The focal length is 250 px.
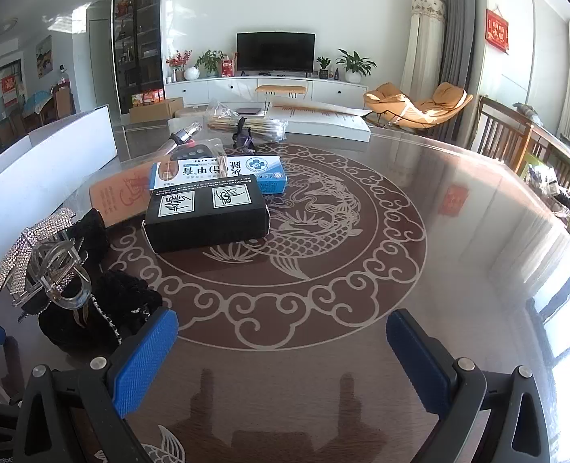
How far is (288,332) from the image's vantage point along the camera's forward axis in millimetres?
150

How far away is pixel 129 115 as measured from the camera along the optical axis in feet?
8.423

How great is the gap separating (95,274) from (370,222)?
26.9 cm

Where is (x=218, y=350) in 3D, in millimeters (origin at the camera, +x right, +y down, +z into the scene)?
(-41, 73, 137)

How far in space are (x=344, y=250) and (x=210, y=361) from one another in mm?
139

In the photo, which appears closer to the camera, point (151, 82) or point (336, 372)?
point (336, 372)

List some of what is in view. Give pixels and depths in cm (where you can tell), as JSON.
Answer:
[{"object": "long white box", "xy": [34, 179]}, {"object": "rhinestone bow", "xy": [30, 244]}, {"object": "black box", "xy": [206, 217], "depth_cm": 18.7}, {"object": "small bottle", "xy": [183, 137], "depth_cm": 30.6}, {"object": "orange flat package", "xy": [119, 195], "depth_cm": 22.4}, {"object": "blue-and-white box", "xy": [228, 171], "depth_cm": 24.7}]

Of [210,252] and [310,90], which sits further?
[310,90]

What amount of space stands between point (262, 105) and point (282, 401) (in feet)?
9.465

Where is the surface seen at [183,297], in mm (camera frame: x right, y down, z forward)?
(-74, 48, 164)

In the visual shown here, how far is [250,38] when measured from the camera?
7.154 feet

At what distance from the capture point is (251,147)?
368 mm

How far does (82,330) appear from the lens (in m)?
0.116

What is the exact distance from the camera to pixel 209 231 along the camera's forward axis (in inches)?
7.69

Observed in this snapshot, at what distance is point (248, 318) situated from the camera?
156mm

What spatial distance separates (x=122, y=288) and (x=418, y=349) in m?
0.159

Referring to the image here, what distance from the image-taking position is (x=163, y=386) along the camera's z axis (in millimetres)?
113

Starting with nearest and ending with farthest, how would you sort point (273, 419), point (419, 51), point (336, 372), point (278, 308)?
point (273, 419) → point (336, 372) → point (278, 308) → point (419, 51)
